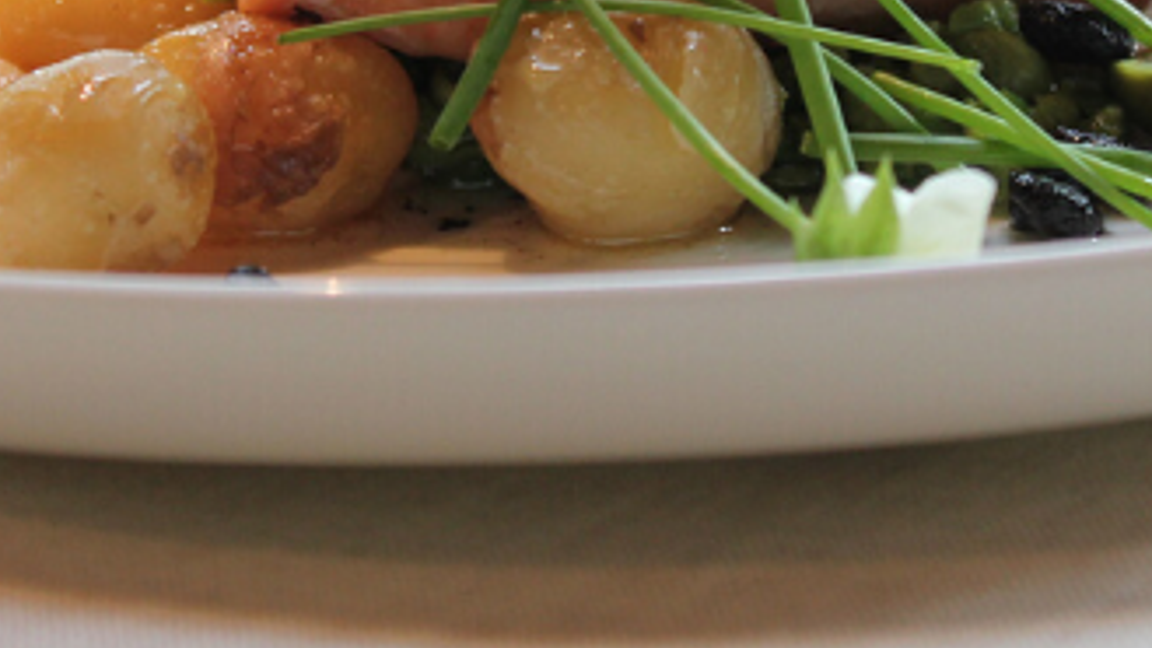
Any idea how wide the baby potato seen at (621, 127) is? [millimeters] Roughly is fine. Spell it out.

twenty-six millimetres

distance camera the baby potato seen at (621, 127)
[millimeters] Roughly is fine. Spell it out.

three hundred twenty-one millimetres

Work out how far the long green chive seen at (642, 12) is from the camera's viewpoint. [millimeters] Roughly is fine. Spell it out.

three hundred thirty millimetres

